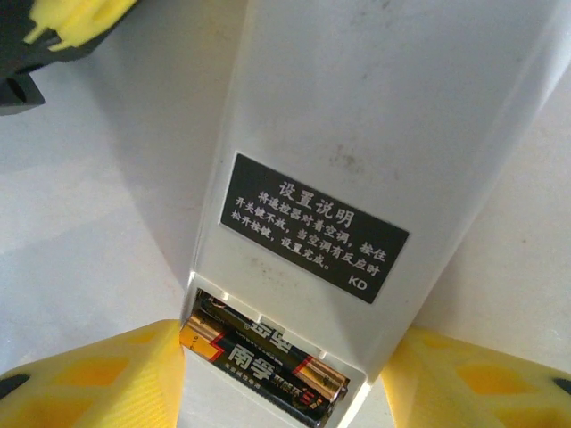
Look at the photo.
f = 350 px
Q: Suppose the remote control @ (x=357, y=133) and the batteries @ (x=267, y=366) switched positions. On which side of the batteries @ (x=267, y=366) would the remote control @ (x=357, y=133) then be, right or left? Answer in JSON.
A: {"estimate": "left"}
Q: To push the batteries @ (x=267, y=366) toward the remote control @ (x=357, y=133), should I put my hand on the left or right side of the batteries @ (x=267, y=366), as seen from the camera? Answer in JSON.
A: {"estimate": "left"}
